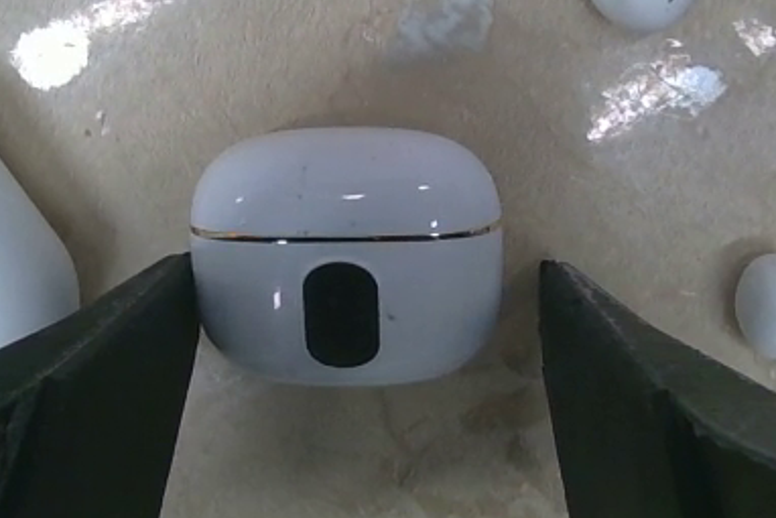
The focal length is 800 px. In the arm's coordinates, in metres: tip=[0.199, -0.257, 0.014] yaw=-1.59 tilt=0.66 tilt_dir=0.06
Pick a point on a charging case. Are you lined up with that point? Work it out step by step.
Charging case: at (346, 244)
Going straight down, the gripper lands at: (367, 275)
Gap right in the image ~ -0.001 m
Gap up in the image ~ 0.013 m
Image right, in the arm's axes = (cos(yaw), sin(yaw)) = (cos(-1.59), sin(-1.59)) = (-0.019, -1.000)
Image up, in the arm's axes = (-sin(yaw), cos(yaw)) = (1.000, -0.019)
Move = gap right * image right + gap up * image up = -0.001 * (-0.019, -1.000) + 0.013 * (1.000, -0.019) = (0.013, 0.001) m
Goal = tip + move = (0.199, -0.257) + (0.013, 0.001) = (0.212, -0.256) m
Length of the move = sqrt(0.013**2 + 0.001**2) = 0.013 m
Lined up (within 0.02 m)? 0.013 < 0.02, so yes
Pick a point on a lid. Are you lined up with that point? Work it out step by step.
Lid: at (313, 183)
Going straight down, the gripper lands at: (367, 275)
Gap right in the image ~ -0.006 m
Gap up in the image ~ 0.022 m
Image right, in the arm's axes = (cos(yaw), sin(yaw)) = (cos(-1.59), sin(-1.59)) = (-0.019, -1.000)
Image up, in the arm's axes = (-sin(yaw), cos(yaw)) = (1.000, -0.019)
Move = gap right * image right + gap up * image up = -0.006 * (-0.019, -1.000) + 0.022 * (1.000, -0.019) = (0.022, 0.006) m
Goal = tip + move = (0.199, -0.257) + (0.022, 0.006) = (0.221, -0.251) m
Length of the move = sqrt(0.022**2 + 0.006**2) = 0.023 m
Lined up (within 0.02 m)? 0.023 >= 0.02, so no
